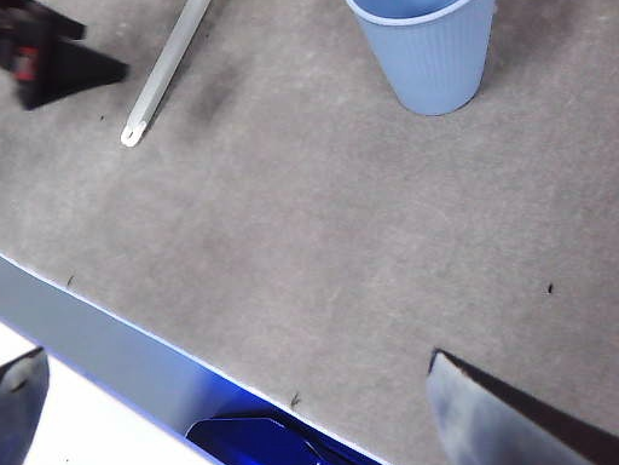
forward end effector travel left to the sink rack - not in this picture
